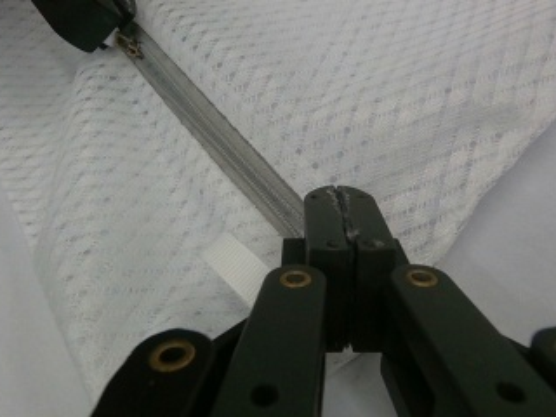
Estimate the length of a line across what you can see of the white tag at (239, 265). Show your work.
True size ≈ 1.0 cm
Edge pixels: (224, 281), (252, 253)
Size in the image = √((252 − 224)² + (281 − 253)²) = 40 px
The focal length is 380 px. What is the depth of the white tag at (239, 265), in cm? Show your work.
Depth = focal length × true size / size in the image = 380 × 1.0 / 40 = 9.5 cm
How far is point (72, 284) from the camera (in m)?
0.10
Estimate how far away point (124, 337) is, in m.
0.10
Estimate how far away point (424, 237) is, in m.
0.10
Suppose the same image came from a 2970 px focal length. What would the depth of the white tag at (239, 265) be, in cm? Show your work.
Depth = focal length × true size / size in the image = 2970 × 1.0 / 40 = 74.2 cm
